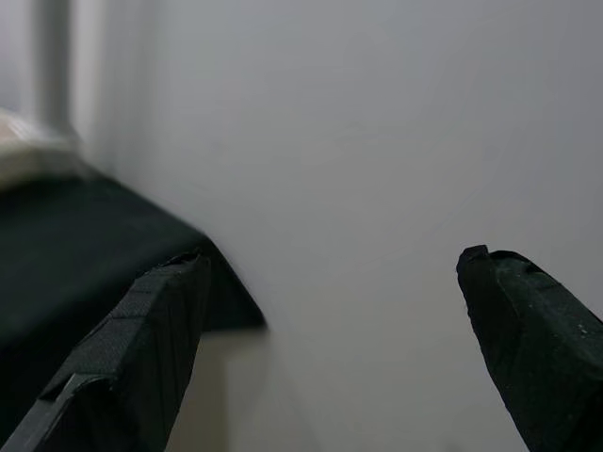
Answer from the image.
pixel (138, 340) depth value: 6.5 cm.
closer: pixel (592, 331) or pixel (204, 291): Pixel (592, 331).
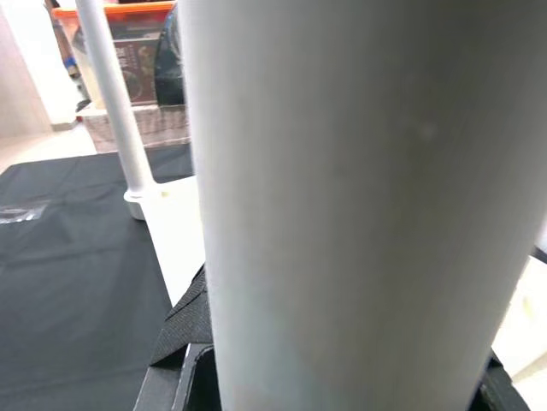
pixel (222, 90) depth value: 4.2 cm.
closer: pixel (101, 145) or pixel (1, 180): Pixel (1, 180).
